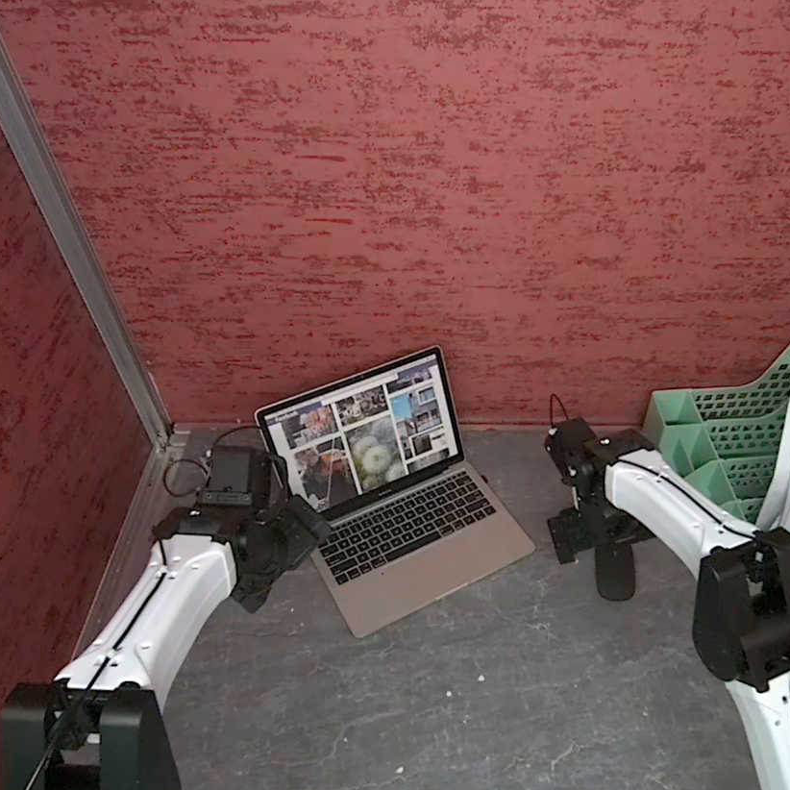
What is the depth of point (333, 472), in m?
1.070
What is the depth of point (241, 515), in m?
0.641
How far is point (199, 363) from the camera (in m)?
1.166
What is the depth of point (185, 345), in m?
1.132
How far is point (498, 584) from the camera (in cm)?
103.0
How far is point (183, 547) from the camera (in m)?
0.590
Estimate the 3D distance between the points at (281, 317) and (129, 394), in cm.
30.8
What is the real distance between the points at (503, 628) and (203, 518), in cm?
49.2
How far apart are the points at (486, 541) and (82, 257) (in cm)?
70.9
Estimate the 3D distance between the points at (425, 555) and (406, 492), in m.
0.127
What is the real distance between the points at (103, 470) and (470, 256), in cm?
65.7
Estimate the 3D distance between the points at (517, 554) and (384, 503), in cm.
22.9
